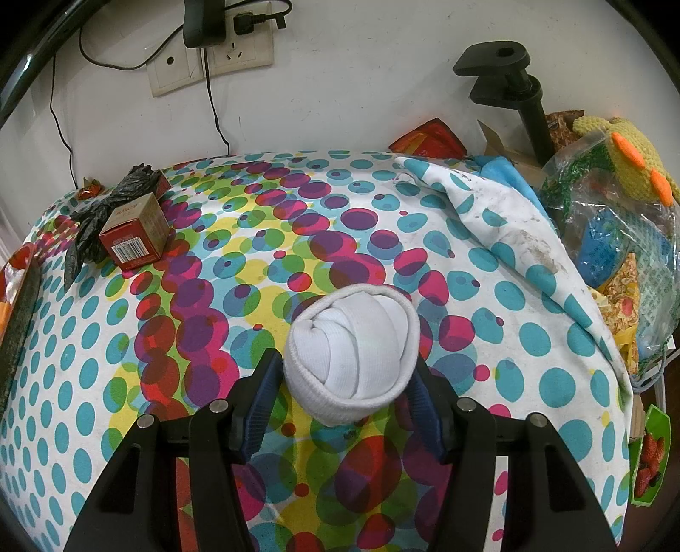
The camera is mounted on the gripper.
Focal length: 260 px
Operator: How much further from the camera does point (560,295) appear to be than point (436,418)? Answer in centimeters.
Robot: 5.6 centimetres
Operator: How much further from the camera does point (128,314) appear to be than point (327,305)? Answer in centimeters.
Robot: 4.1 centimetres
Operator: How much further from the camera does point (414,104) appear to be than point (423,267)? Answer in centimeters.
Robot: 7.8 centimetres
Operator: distance point (486,209) and point (128,314)
Answer in centimeters.
Robot: 26.4 centimetres
Operator: Estimate how far point (423,267) lies from point (327,305) in the physical scene. Answer in centimeters.
Robot: 8.5 centimetres
Operator: Tell me the distance from the viewpoint to point (486,209). Answer in centimeters.
Robot: 16.1 centimetres
